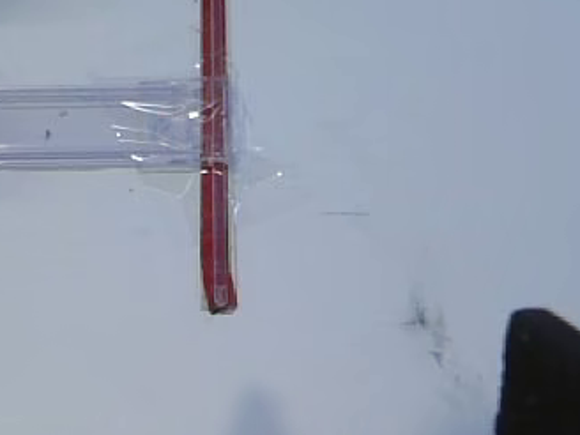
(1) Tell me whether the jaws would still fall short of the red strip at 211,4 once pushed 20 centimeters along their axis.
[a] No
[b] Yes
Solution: b
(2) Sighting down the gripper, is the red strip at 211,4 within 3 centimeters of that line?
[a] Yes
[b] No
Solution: a
